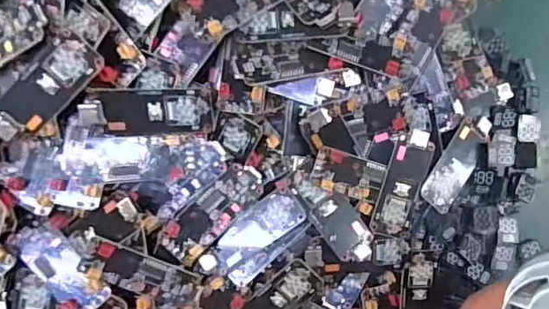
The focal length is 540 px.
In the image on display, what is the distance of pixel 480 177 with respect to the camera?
9.89 inches

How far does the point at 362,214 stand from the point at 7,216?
15.2 centimetres

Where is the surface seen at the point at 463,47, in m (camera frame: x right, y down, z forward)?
(0.090, -0.051, 0.246)

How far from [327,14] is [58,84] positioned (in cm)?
11.1

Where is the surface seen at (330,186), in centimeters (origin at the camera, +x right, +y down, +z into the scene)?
(2.7, 1.5, 24.6)

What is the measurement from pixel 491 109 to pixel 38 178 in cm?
20.7

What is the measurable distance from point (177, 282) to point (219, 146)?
64 mm

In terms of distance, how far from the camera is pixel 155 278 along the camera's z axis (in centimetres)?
25.1

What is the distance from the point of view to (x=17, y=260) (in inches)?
10.11

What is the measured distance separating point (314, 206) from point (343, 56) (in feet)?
0.223

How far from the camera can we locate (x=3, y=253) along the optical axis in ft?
0.838

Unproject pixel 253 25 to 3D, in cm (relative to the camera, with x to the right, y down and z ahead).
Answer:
(-0.7, -5.4, 24.2)

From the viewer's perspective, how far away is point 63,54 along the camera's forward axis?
0.772ft

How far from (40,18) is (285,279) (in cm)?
14.2

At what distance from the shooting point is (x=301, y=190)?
24.7cm

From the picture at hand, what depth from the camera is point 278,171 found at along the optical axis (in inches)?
10.16

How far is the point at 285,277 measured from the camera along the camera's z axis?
0.820 feet

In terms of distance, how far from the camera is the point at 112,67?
242 millimetres
